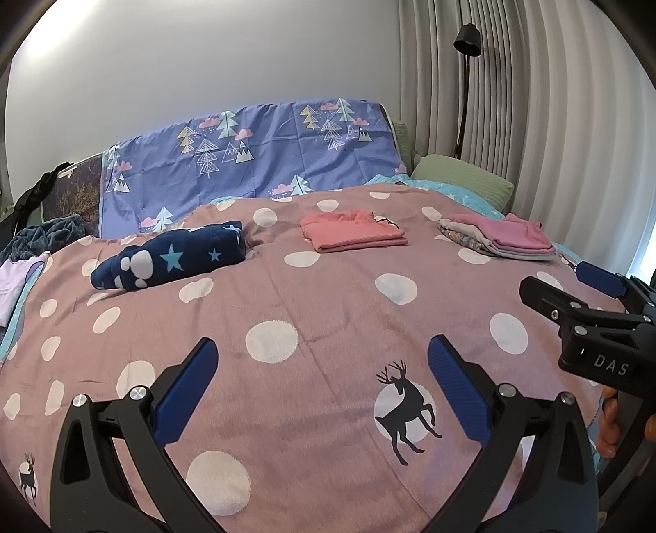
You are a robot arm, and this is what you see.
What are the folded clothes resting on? the pink bedspread
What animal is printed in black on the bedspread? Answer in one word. deer
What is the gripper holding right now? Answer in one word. nothing
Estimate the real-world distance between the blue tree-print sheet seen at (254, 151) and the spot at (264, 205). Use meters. My estimate is 0.436 m.
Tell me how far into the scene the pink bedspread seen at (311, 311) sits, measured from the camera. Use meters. It's roughly 0.343 m from the lens.
